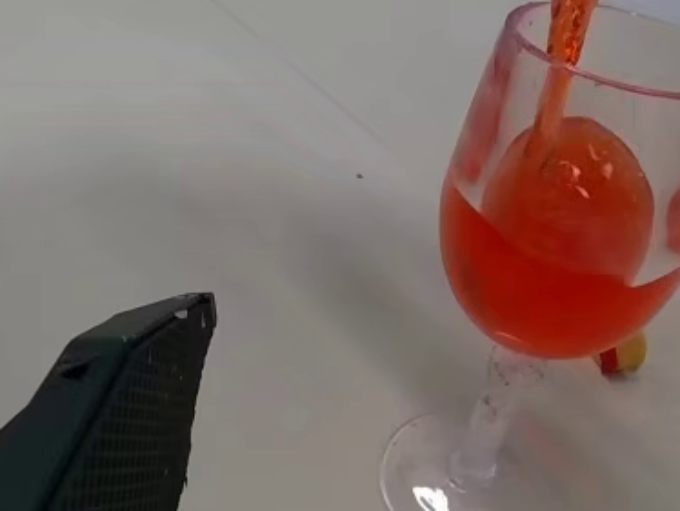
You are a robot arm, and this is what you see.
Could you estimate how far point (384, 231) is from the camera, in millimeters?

385 millimeters

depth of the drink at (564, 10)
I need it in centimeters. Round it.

19 centimeters

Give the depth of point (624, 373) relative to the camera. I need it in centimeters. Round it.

33 centimeters

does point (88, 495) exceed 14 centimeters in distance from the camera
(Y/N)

N

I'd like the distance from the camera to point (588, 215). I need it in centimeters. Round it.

17 centimeters

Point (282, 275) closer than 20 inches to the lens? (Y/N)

Y

